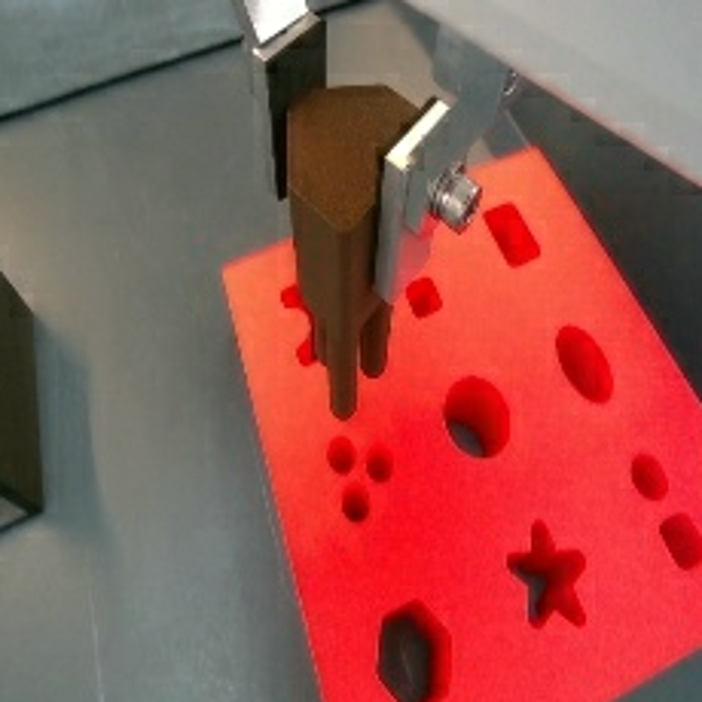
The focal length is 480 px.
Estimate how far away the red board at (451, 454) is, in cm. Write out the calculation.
True size ≈ 22.6 cm
Opposite edges: (277, 497), (689, 396)
Size in the image = √((689 − 277)² + (497 − 396)²) = 424 px
Depth = focal length × true size / size in the image = 480 × 22.6 / 424 = 25.6 cm
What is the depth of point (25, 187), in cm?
39.9
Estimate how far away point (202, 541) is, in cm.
28.2
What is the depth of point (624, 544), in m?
0.228
